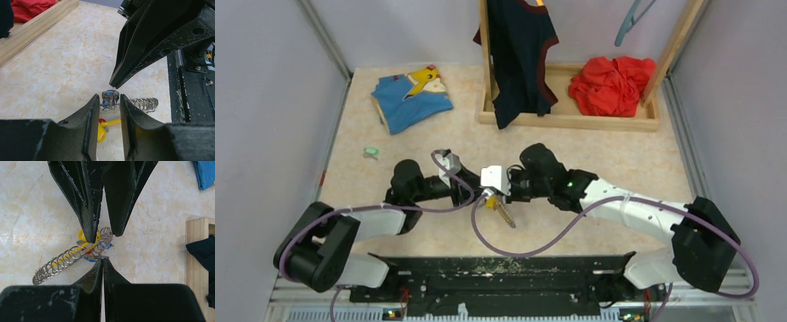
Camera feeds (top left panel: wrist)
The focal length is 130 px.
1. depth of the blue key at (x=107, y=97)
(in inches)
6.8 inches
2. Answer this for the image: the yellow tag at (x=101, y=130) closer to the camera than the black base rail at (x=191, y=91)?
yes
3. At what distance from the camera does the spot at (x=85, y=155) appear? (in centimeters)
7.3 centimeters
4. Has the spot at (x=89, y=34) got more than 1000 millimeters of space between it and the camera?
no
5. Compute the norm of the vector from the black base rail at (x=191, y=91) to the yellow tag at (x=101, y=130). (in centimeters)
26.2 centimeters
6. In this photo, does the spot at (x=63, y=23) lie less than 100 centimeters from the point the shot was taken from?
yes
